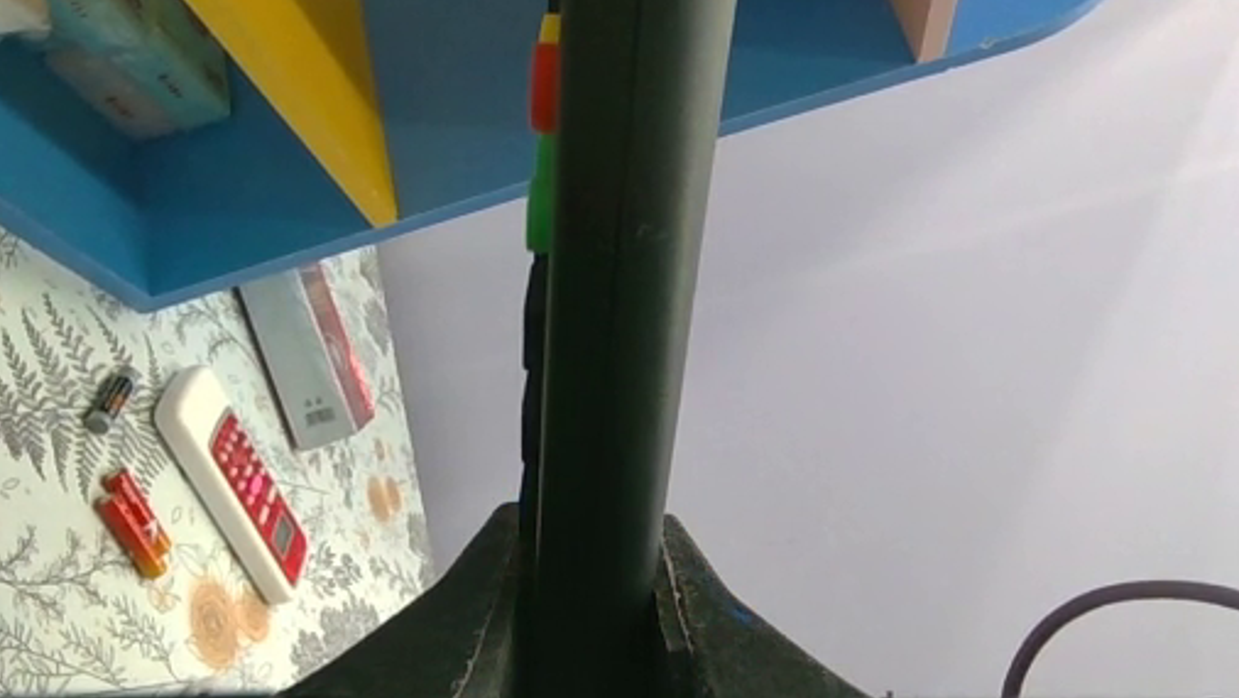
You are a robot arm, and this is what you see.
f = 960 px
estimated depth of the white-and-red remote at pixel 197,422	0.474 m.
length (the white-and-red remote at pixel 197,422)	0.132 m.
